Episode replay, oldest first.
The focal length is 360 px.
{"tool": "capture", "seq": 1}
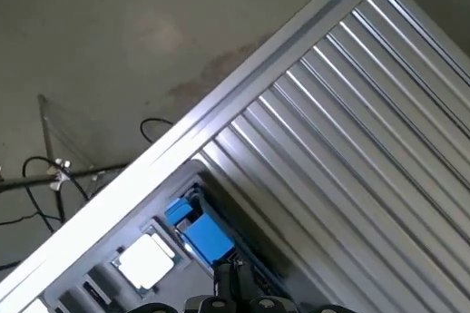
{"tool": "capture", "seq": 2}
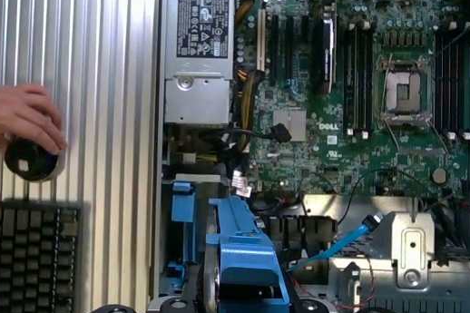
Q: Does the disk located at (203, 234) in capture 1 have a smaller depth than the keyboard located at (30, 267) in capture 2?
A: yes
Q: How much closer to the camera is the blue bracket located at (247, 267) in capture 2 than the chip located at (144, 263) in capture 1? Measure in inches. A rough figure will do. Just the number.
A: 9
